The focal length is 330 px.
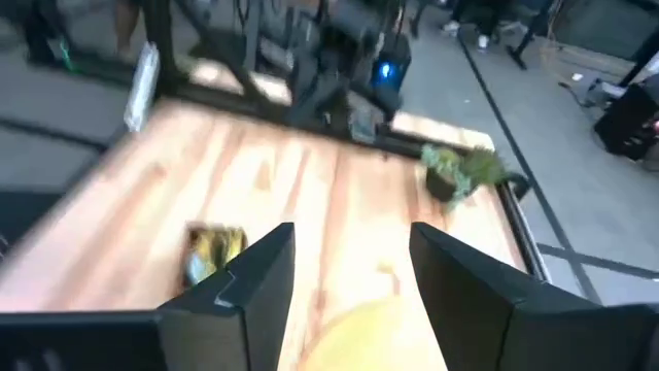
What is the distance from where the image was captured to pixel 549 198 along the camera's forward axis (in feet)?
7.027

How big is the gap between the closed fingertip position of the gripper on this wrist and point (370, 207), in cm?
48.7

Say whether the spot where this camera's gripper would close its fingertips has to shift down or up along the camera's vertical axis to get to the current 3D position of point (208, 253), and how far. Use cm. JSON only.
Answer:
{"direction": "down", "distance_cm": 6.3}

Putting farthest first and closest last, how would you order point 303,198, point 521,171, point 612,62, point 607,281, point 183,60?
1. point 612,62
2. point 521,171
3. point 607,281
4. point 183,60
5. point 303,198

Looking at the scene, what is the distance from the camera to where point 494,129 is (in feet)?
8.648

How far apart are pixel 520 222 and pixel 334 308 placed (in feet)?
1.337

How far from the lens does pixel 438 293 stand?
86 mm

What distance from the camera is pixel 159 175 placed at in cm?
54.4

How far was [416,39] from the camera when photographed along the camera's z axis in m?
3.794

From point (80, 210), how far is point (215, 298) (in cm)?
52.2

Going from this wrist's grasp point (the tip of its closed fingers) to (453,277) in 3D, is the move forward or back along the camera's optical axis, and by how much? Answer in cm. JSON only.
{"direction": "back", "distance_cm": 3.1}

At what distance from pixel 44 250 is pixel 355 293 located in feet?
1.324

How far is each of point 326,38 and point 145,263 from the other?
360 mm

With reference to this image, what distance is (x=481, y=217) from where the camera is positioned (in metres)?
0.635

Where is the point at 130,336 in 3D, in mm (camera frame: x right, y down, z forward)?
(-20, 15, 33)

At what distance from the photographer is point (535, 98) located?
129.34 inches

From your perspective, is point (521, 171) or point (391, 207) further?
point (521, 171)

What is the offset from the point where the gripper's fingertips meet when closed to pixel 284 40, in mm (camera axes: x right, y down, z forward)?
(-59, -182, 273)

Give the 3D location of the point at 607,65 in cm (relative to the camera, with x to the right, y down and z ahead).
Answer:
(349.1, -147.3, 413.7)

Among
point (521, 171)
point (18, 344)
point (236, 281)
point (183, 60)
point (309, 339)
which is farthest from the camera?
point (521, 171)

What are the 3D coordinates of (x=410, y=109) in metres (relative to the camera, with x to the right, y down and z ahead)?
(0.637, -0.567, 2.578)

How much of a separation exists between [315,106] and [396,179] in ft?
1.111

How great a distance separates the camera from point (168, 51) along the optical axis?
632mm

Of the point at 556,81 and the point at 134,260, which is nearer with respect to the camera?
the point at 134,260

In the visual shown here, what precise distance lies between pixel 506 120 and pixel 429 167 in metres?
2.598

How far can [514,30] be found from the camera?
162.51 inches

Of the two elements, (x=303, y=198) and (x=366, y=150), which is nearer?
(x=303, y=198)
